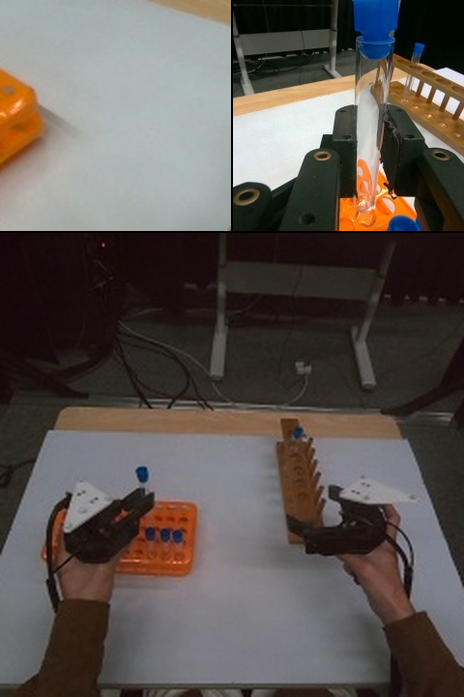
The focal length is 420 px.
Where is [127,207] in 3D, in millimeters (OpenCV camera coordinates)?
(8, 59, 266)

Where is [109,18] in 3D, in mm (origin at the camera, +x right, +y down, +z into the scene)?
(-5, -105, 456)

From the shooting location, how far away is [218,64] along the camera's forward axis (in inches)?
14.45

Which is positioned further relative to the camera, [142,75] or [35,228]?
[142,75]

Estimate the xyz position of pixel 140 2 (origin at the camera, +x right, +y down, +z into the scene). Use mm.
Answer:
(29, -127, 473)

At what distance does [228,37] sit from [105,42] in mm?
121

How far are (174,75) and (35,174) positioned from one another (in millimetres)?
148

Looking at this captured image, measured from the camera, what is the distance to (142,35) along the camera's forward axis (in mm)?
421

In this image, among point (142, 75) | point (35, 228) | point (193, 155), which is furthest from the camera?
point (142, 75)

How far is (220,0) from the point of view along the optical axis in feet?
1.633

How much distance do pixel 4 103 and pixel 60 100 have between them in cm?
8.1

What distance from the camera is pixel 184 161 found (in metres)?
0.287

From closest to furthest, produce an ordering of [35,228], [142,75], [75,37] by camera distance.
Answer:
[35,228]
[142,75]
[75,37]

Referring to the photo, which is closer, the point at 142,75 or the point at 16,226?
the point at 16,226

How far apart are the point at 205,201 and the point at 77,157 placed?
0.099m

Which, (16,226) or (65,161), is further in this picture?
(65,161)

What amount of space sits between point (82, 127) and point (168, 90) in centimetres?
7.9

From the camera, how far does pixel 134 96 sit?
34.9cm

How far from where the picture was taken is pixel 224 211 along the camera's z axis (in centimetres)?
25.2

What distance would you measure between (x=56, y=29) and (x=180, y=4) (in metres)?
0.156

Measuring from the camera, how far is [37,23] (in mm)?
466

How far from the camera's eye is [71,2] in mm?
493

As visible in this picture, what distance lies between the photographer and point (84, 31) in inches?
17.30
